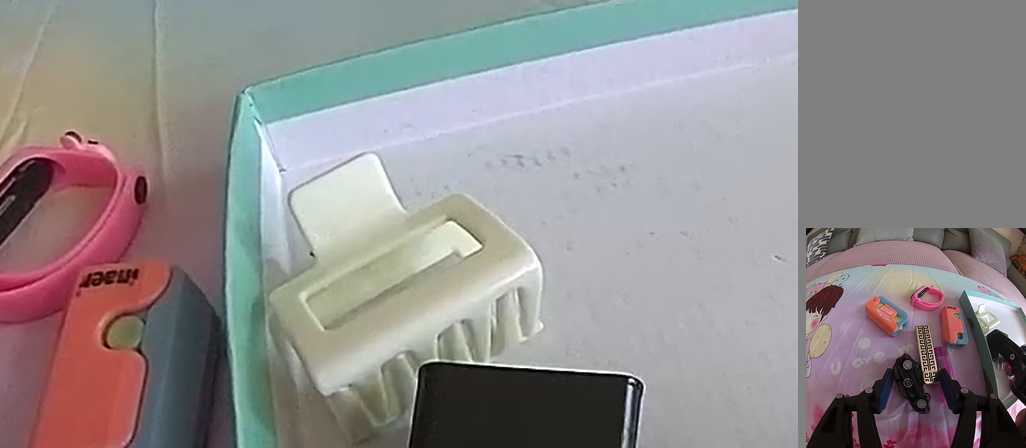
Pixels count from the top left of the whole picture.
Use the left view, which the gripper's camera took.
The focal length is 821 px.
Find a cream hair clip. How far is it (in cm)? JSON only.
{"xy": [406, 302], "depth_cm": 16.0}
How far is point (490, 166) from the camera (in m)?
0.219
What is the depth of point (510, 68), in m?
0.220
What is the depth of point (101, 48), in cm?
28.6
